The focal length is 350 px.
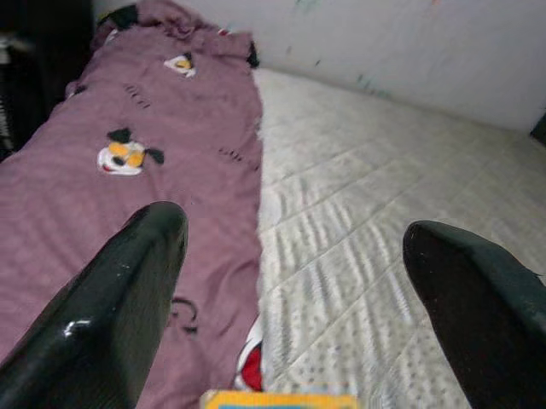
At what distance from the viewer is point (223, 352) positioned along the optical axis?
392mm

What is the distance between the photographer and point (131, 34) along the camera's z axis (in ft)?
3.39

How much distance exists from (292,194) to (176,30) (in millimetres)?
749

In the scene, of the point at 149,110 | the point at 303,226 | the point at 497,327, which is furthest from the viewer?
the point at 149,110

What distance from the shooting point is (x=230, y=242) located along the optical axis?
0.52 metres

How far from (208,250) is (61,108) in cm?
48.6

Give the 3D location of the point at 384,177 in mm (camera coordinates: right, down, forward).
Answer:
(278, -68, 883)

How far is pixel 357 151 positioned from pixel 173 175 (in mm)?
538

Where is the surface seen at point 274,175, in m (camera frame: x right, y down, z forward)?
(-0.003, -0.061, 0.749)

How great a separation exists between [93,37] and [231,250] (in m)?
1.04

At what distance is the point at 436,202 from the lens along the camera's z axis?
856 millimetres

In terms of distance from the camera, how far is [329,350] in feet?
1.52

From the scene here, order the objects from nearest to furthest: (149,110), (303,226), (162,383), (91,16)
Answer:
1. (162,383)
2. (303,226)
3. (149,110)
4. (91,16)

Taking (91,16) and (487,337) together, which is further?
(91,16)

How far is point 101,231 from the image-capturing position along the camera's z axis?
488mm

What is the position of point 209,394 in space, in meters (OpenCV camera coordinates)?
(-0.067, 0.192, 0.347)

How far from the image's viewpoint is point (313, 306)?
510mm

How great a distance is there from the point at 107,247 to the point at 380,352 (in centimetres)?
49.0

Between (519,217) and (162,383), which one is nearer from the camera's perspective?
(162,383)

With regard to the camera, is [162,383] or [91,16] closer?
[162,383]

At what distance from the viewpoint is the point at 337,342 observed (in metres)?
0.48

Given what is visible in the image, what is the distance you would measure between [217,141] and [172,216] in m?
0.68

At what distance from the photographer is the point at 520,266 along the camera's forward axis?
0.224 ft
